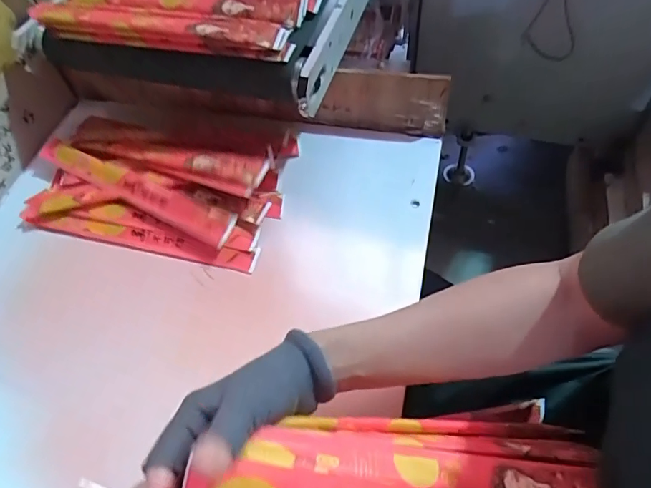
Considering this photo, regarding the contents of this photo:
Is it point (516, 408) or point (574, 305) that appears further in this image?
point (516, 408)

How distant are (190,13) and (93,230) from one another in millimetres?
252

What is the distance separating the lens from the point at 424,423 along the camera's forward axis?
0.348 meters

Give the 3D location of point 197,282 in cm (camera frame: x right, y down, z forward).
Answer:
(-12.8, 3.8, 48.0)

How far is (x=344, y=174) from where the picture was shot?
624 mm

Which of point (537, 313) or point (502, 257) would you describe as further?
point (502, 257)

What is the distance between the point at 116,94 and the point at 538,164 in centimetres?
111.3

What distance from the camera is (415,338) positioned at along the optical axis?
1.138ft

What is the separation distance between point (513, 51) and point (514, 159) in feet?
1.443

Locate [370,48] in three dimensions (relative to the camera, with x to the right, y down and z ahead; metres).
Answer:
(0.073, -0.317, 0.777)

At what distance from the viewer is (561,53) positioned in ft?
3.204

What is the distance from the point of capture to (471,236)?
112.8 cm

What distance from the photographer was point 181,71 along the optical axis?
542 millimetres

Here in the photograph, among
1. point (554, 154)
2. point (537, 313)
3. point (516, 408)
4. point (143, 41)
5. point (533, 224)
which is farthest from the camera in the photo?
point (554, 154)

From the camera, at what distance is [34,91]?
579mm

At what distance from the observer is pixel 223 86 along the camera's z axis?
0.549m

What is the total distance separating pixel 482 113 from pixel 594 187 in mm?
298

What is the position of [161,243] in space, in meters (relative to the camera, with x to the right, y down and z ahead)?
(-0.173, 0.000, 0.505)

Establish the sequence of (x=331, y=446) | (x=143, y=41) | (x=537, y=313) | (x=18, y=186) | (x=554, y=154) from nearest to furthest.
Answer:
(x=331, y=446), (x=537, y=313), (x=143, y=41), (x=18, y=186), (x=554, y=154)

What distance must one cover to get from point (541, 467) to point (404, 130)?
0.387 m

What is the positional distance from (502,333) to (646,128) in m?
0.804

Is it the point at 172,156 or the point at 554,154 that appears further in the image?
the point at 554,154

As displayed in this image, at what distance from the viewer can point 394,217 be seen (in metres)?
0.673
